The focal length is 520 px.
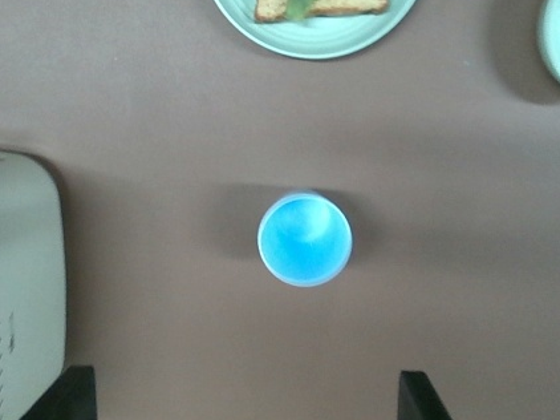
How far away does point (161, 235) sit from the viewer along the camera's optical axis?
513mm

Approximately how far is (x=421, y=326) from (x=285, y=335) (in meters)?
0.140

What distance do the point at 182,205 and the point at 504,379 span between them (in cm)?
38.3

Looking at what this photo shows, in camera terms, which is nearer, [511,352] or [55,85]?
[55,85]

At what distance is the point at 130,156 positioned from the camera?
19.47 inches

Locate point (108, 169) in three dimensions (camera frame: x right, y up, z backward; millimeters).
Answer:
(-167, 39, -498)

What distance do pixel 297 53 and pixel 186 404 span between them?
38.1 cm

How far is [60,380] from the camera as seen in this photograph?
0.138 metres

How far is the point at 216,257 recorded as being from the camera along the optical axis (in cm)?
51.7

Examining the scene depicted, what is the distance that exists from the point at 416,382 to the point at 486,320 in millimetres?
432

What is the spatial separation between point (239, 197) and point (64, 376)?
367 millimetres

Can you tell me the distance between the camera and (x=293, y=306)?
0.528m

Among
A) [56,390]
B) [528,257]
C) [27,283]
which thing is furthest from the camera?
[528,257]

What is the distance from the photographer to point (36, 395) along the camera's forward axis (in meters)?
0.463

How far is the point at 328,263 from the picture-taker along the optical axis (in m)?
0.453

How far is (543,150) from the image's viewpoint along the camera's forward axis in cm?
48.8

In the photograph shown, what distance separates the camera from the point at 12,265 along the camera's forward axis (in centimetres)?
40.1

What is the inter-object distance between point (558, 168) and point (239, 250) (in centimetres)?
31.9

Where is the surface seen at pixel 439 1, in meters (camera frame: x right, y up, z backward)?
(0.144, 0.187, -0.458)

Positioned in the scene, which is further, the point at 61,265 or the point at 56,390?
the point at 61,265

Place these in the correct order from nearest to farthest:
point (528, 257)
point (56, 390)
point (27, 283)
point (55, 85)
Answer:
1. point (56, 390)
2. point (27, 283)
3. point (55, 85)
4. point (528, 257)

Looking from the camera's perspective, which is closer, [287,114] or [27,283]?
[27,283]

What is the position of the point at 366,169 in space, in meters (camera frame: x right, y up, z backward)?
(0.083, 0.039, -0.495)
